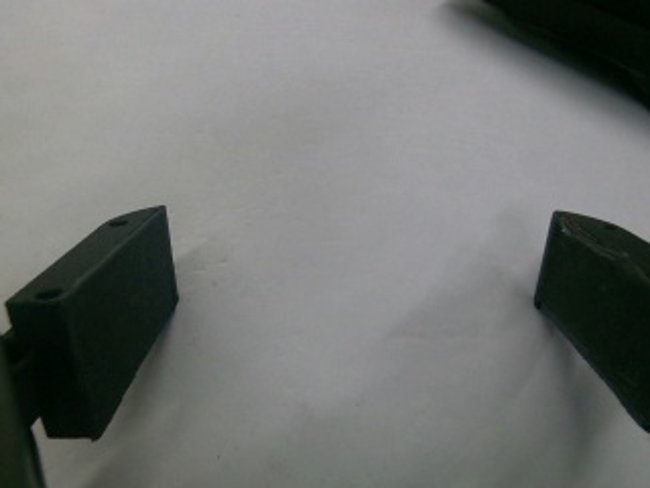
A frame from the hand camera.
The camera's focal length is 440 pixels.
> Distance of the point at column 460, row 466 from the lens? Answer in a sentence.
The point at column 460, row 466 has a depth from the camera of 8.5 cm.
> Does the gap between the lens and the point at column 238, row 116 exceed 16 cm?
Nope
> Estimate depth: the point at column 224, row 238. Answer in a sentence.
In this image, the depth of the point at column 224, row 238 is roughly 10.5 cm.
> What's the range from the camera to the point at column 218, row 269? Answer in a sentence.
The camera sees the point at column 218, row 269 at a depth of 10.2 cm.
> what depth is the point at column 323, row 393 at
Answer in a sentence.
Looking through the camera, the point at column 323, row 393 is about 9.1 cm away.
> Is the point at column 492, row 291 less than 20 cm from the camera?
Yep
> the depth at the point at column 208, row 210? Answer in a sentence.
The distance between the lens and the point at column 208, row 210 is 10.9 cm.
